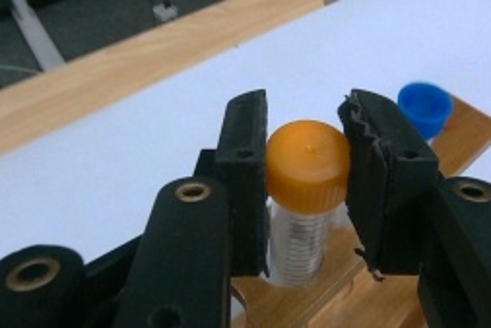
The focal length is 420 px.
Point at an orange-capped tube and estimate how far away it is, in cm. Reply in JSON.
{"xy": [309, 152], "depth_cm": 8.5}
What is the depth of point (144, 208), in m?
0.246
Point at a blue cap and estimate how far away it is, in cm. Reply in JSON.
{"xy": [425, 103], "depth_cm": 13.0}
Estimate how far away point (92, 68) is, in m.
0.367
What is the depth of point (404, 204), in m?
0.072
